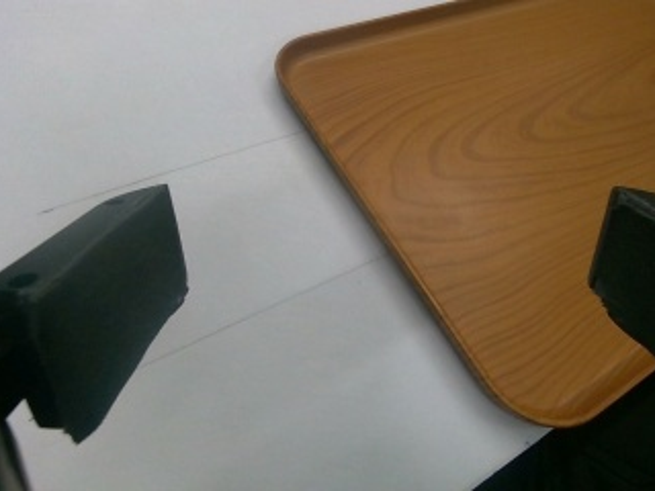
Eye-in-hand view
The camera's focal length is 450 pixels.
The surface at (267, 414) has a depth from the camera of 7.0 inches.
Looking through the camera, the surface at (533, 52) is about 12.6 inches away.
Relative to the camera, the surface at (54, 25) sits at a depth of 11.2 inches.
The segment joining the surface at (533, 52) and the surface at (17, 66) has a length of 13.2 inches.
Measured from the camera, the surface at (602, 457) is 7.0 inches away.
